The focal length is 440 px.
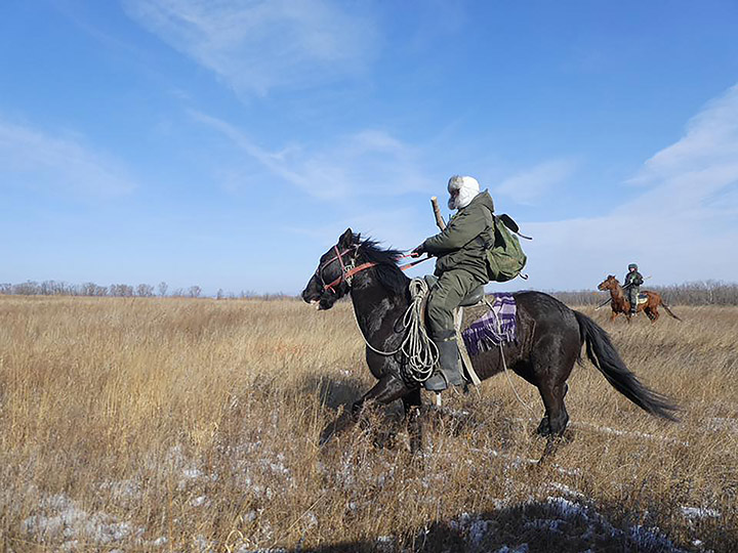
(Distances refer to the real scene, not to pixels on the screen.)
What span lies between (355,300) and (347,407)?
6.14 feet

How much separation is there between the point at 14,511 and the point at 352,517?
211cm

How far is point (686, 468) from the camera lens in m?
4.26

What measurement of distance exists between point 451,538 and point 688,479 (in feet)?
7.85

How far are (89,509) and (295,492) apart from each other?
1.35 meters

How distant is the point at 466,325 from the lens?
14.6 ft

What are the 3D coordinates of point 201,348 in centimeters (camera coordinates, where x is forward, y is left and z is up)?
(757, 291, -125)

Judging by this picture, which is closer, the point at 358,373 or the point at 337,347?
the point at 358,373

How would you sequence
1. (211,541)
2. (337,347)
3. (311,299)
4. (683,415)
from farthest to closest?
1. (337,347)
2. (683,415)
3. (311,299)
4. (211,541)

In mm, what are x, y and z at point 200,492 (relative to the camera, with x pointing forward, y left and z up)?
(3225, 1245, -1593)

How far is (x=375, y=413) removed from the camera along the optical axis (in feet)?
13.7

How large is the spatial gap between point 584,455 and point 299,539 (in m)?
2.95

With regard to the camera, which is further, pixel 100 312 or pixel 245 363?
pixel 100 312

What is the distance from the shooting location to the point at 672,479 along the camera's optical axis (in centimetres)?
390

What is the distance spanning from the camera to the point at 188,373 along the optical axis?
18.7 feet

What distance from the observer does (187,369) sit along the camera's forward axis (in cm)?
604

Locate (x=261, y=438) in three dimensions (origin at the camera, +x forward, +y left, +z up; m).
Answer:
(4.24, 1.04, -1.58)

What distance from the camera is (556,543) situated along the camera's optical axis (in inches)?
123

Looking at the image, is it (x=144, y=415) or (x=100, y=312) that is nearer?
(x=144, y=415)

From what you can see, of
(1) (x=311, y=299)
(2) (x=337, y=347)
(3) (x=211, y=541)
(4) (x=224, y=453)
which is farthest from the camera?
(2) (x=337, y=347)

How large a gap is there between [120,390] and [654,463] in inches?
223

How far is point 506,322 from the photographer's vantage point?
4.46 m

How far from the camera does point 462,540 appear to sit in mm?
3000
